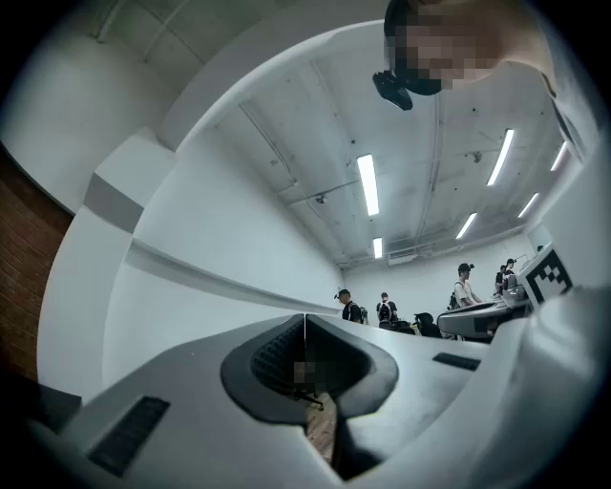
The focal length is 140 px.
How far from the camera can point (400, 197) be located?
2.808 metres

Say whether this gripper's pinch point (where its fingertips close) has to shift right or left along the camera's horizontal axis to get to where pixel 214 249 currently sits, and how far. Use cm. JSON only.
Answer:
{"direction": "left", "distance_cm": 81.6}

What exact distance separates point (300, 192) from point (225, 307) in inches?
78.08

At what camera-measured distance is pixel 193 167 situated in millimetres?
1072

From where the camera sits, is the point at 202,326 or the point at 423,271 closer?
the point at 202,326

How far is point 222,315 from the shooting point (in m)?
1.218

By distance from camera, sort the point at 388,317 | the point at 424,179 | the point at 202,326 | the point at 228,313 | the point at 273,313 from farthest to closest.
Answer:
the point at 388,317
the point at 424,179
the point at 273,313
the point at 228,313
the point at 202,326

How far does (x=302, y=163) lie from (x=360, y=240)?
9.342 feet

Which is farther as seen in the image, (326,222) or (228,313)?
(326,222)

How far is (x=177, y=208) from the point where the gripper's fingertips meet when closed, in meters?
1.337

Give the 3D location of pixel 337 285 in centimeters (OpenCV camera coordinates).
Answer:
(109.6, 133.4, 468.2)

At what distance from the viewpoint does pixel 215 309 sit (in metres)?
1.168

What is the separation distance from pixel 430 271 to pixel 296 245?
16.104ft

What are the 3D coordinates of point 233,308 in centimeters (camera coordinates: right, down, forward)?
(-74.2, 66.4, 134.8)

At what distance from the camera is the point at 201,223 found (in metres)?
1.102

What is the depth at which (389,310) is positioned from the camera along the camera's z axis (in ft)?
10.340

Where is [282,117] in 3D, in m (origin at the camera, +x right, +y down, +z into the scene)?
(-0.295, -1.669, 1.519)

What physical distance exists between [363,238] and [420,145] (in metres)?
2.732

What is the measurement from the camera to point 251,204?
176.5 centimetres

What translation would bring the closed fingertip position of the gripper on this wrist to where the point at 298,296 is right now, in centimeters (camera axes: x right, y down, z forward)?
(-11.2, 78.4, 217.2)

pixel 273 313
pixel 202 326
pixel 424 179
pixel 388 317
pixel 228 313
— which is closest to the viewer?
pixel 202 326

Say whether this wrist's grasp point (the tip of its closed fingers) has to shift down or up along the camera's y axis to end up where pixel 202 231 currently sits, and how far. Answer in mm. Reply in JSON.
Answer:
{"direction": "up", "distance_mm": 172}

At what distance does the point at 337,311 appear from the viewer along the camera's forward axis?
4.397 metres

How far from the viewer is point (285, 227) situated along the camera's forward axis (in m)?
2.456

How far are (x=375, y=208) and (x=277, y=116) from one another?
2.056 metres

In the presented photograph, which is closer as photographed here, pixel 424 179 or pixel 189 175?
pixel 189 175

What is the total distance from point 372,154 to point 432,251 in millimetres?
4165
